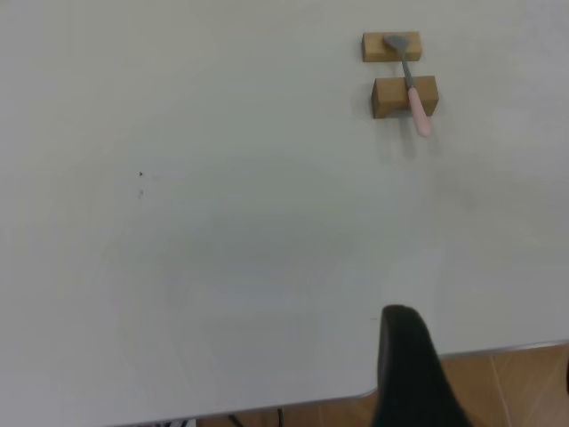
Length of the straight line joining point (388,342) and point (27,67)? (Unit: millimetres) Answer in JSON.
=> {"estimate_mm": 607}
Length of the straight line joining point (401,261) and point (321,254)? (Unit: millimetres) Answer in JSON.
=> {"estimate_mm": 74}
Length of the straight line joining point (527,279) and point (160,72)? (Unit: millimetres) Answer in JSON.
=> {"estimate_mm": 427}
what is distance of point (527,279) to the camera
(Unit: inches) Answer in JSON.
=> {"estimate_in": 19.5}
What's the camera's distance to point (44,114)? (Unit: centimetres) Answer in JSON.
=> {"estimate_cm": 56.9}
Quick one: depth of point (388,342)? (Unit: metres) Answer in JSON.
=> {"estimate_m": 0.105}
